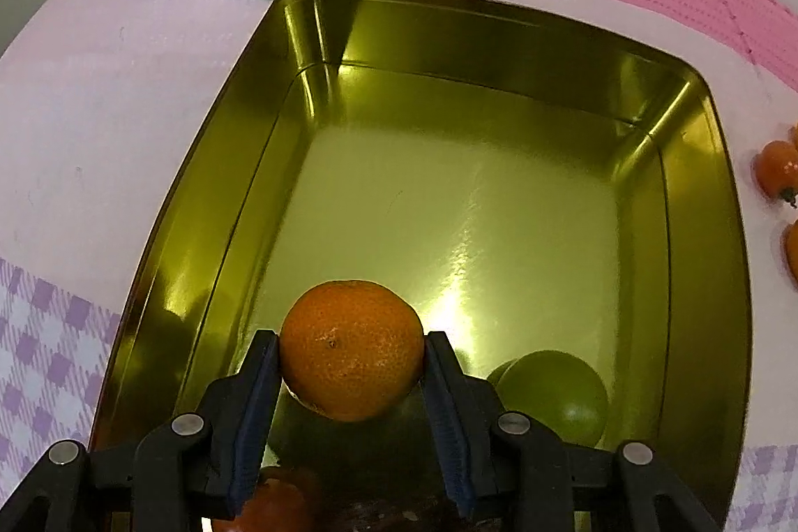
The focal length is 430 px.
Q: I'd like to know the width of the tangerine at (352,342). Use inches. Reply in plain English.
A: Somewhere near 1.5 inches.
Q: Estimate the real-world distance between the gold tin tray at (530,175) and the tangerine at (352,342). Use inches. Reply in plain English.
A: Around 4.0 inches, point to point.
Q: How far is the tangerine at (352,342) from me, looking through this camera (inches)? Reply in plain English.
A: About 4.2 inches.
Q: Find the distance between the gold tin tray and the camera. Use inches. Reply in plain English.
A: Roughly 6.3 inches.
